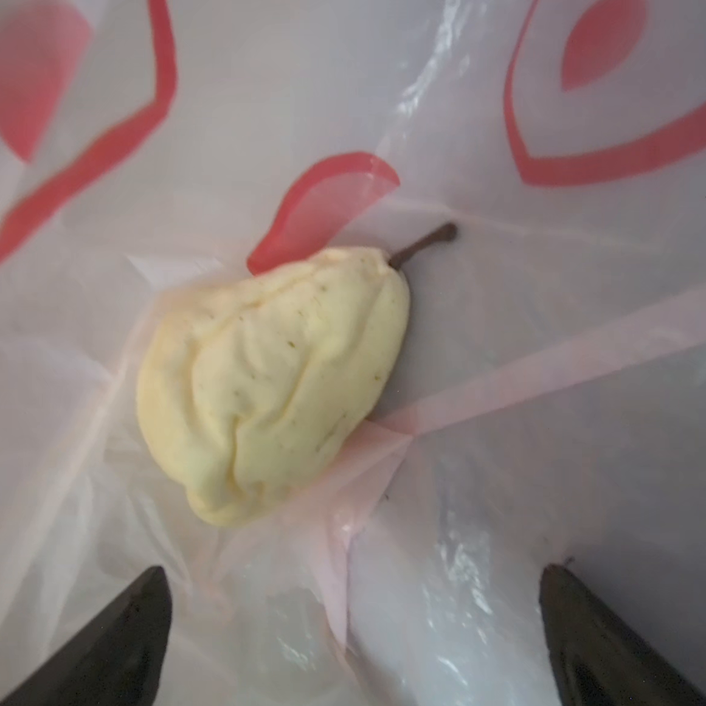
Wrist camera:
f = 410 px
1. gripper aperture needed for the lumpy yellow fruit located at <268, 363>?
5.3 cm
2. What's the span of the lumpy yellow fruit located at <268, 363> along its longest direction?
7.8 cm
3. Which one is closer up, the brown stem located at <447, 231> or the plastic bag located at <666, 401>?
the plastic bag
4. How much distance lies between the plastic bag located at <666, 401> and the lumpy yellow fruit located at <268, 363>, point to point?
8.4 cm
